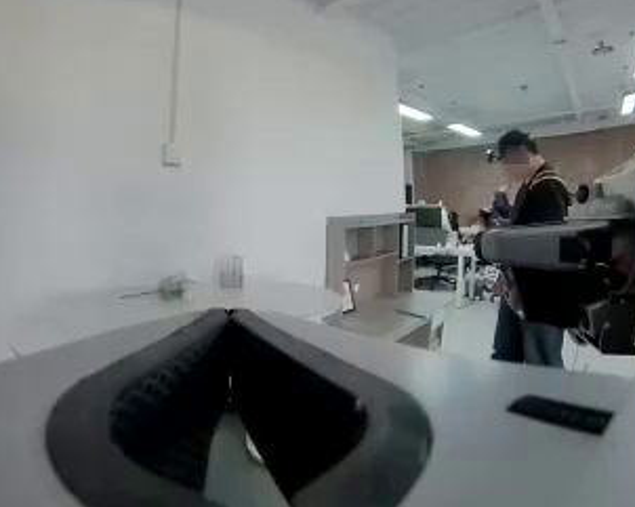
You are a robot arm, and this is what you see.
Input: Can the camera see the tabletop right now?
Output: yep
